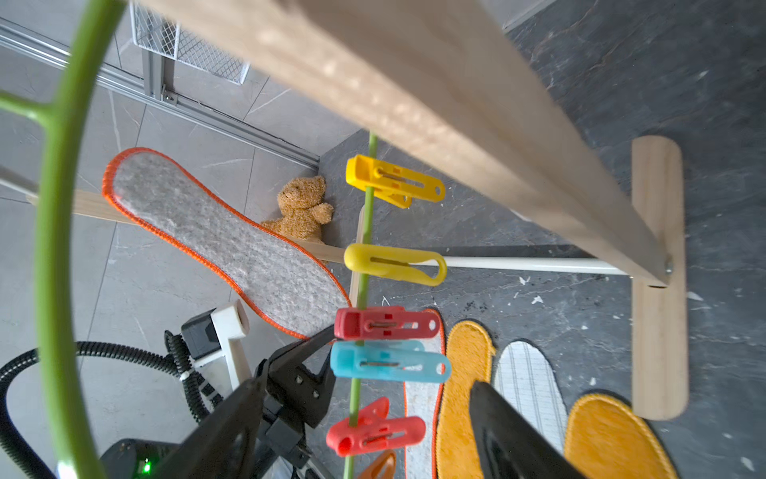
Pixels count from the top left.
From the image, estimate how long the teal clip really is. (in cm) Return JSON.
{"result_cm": 5.9}
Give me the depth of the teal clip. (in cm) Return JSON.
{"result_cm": 12.8}
